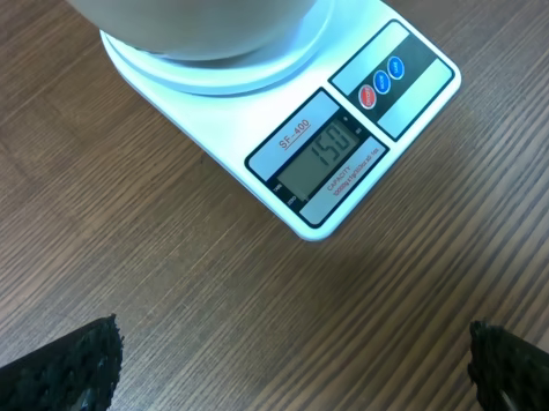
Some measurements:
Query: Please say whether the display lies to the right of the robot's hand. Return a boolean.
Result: True
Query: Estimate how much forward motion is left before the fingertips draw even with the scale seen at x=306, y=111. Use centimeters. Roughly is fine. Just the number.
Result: 15
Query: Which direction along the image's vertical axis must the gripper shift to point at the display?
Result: up
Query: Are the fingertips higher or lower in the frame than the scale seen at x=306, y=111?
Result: Lower
